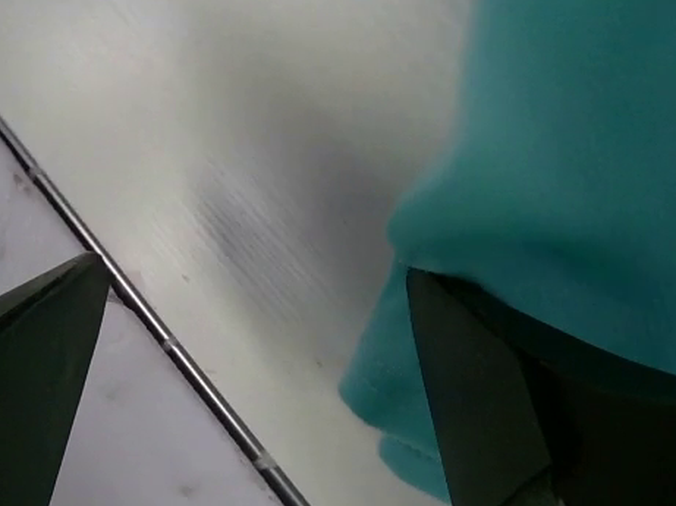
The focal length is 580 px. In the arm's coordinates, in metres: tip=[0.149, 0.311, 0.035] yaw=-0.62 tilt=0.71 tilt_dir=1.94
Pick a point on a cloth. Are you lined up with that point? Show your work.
Cloth: at (590, 192)
Where the gripper would land if it went straight down: (306, 227)
Offset right in the picture ~ 0.067 m
Offset up in the picture ~ 0.035 m
Picture right, in the arm's axes = (cos(yaw), sin(yaw)) = (cos(-0.62), sin(-0.62)) = (0.814, -0.581)
Picture up, in the arm's axes = (-sin(yaw), cos(yaw)) = (0.581, 0.814)
Move = offset right * picture right + offset up * picture up = 0.067 * (0.814, -0.581) + 0.035 * (0.581, 0.814) = (0.075, -0.010) m
New position = tip + move = (0.149, 0.311) + (0.075, -0.010) = (0.224, 0.301) m
Distance to move = sqrt(0.075**2 + (-0.010)**2) = 0.076 m
Lined up (within 0.02 m)? 0.076 >= 0.02, so no
